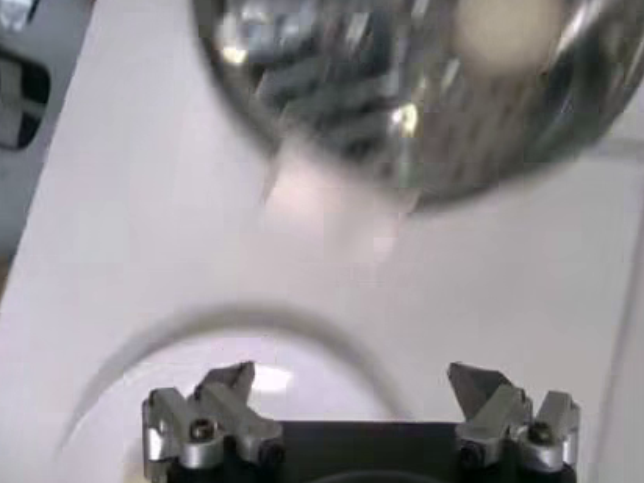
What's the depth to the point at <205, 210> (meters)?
Approx. 0.473 m
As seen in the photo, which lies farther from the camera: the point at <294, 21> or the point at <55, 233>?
The point at <55, 233>
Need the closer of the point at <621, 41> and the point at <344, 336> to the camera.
The point at <621, 41>
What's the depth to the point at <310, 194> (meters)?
Approx. 0.292 m
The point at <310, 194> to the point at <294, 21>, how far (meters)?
Approx. 0.153 m
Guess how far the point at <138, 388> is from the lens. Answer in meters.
Approx. 0.438 m
